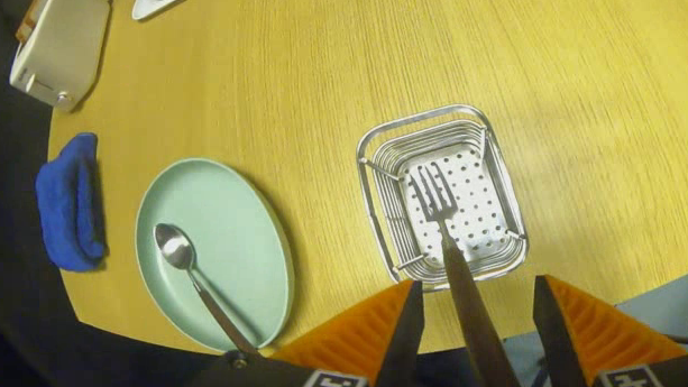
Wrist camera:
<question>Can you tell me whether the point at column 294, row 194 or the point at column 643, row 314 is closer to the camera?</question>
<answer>the point at column 294, row 194</answer>
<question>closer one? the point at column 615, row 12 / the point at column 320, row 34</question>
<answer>the point at column 615, row 12</answer>
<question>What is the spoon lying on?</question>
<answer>The spoon is lying on the pale green plate.</answer>
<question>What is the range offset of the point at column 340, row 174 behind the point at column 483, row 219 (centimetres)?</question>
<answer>approx. 5.1 centimetres</answer>
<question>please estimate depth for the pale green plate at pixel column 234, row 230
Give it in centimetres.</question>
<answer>approx. 33.7 centimetres</answer>
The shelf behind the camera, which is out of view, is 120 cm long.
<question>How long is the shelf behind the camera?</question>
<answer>The shelf behind the camera is 120 cm long.</answer>
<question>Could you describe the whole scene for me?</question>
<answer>A gripper with orange pads is at the bottom of the view, with a fork over a metal wire basket on a wooden table. To the left, a spoon rests on a green plate, with a bundled blue cloth beside it. A cream-coloured appliance that looks like a toaster is partly visible in the upper left corner.</answer>
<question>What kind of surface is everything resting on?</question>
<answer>The things are on a light wood-grain tabletop.</answer>
